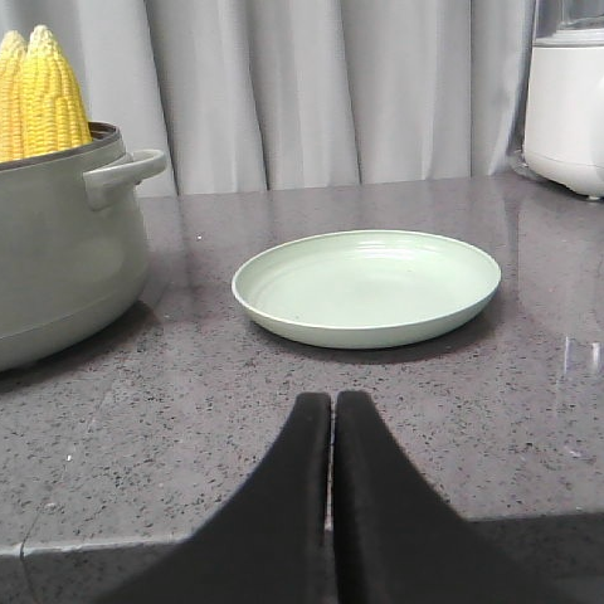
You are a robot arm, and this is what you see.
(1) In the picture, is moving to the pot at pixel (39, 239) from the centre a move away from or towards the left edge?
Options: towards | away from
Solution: towards
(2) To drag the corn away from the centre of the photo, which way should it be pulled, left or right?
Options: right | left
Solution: left
